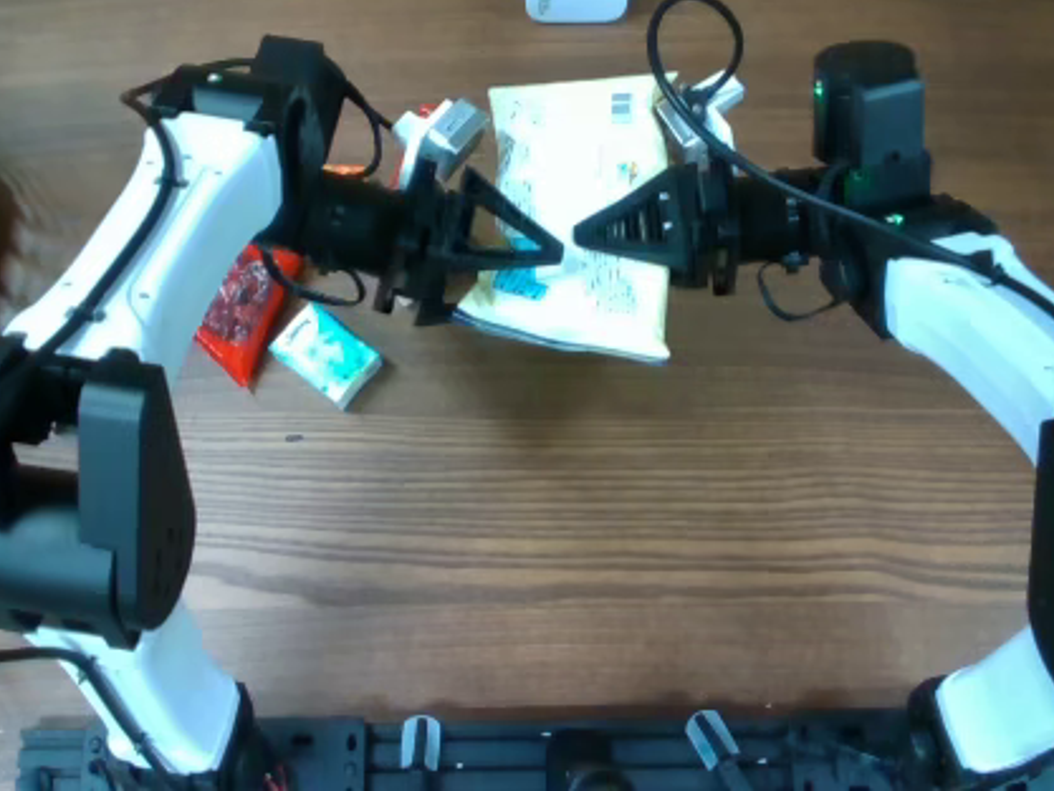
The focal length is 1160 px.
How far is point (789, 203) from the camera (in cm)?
71.1
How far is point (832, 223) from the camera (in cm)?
68.5
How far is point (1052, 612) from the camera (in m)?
0.487
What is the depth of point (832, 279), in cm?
67.2
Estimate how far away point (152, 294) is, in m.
0.501
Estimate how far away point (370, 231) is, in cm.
68.8
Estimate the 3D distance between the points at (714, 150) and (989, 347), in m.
0.223
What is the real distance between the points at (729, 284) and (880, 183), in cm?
12.2
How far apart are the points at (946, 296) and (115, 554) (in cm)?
41.2
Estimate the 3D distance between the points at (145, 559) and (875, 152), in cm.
45.3
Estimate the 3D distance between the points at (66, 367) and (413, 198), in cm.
25.5
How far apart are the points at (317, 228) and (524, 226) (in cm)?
12.4
